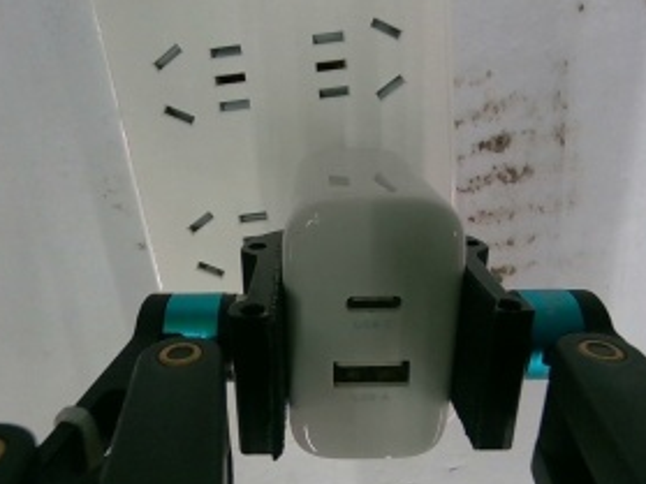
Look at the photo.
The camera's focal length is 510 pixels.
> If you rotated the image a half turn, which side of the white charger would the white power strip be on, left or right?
right
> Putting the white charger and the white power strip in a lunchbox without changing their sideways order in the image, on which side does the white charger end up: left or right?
right
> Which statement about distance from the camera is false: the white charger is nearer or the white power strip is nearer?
the white power strip is nearer
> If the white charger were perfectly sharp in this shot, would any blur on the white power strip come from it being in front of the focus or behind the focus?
behind the focus
